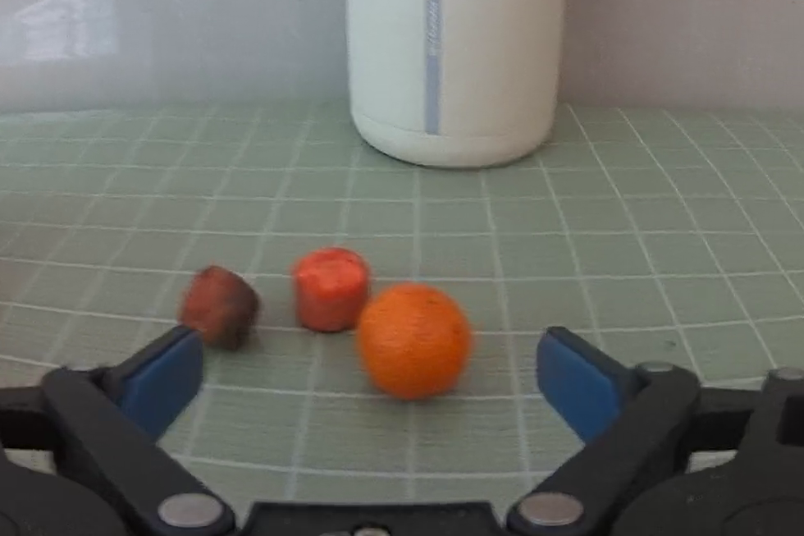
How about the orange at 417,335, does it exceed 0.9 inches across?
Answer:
yep
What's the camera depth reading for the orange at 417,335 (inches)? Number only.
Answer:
7.5
